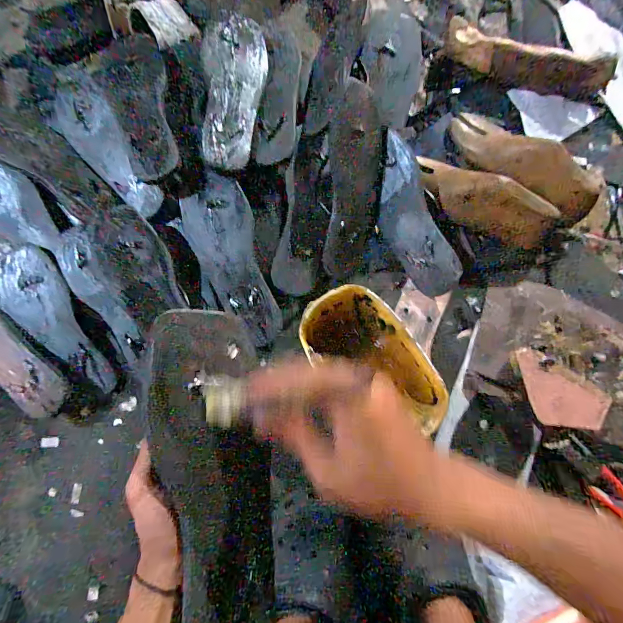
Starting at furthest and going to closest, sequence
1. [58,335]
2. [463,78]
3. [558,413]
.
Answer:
[463,78] → [58,335] → [558,413]

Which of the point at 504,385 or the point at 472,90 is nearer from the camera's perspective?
the point at 504,385

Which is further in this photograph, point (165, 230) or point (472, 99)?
point (472, 99)

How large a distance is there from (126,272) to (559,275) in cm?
62.1

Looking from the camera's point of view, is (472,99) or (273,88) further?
(472,99)

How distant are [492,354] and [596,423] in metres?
0.150

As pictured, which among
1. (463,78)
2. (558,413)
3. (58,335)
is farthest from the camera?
(463,78)

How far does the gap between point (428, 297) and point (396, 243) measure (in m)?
0.090

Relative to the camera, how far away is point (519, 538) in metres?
0.458

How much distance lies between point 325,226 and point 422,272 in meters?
0.154

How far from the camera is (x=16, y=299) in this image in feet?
1.696

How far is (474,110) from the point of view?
24.08 inches

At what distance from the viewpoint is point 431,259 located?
51.8 centimetres

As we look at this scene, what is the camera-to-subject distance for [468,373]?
0.505 metres

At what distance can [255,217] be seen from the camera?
0.519m

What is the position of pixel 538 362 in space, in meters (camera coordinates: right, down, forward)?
(0.297, 0.067, 0.475)

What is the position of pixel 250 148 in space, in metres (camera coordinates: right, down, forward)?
(-0.087, -0.234, 0.522)

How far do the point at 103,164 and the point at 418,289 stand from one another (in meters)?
0.497

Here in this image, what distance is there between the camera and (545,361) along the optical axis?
475 millimetres

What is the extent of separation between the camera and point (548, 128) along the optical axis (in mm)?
599

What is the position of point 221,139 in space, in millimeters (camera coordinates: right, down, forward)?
(-127, -243, 513)

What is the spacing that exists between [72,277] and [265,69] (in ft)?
1.377

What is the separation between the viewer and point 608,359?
19.72 inches
